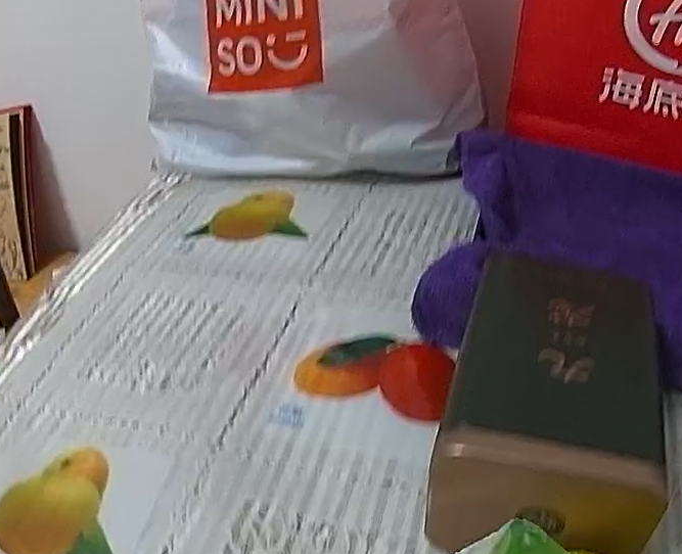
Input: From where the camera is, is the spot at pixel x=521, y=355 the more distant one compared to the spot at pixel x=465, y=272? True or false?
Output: False.
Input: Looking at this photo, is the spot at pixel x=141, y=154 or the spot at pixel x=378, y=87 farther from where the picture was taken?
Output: The spot at pixel x=141, y=154.
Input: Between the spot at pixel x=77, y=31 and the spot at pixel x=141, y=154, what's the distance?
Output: 174 mm.
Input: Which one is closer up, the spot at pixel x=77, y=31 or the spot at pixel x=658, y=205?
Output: The spot at pixel x=658, y=205.
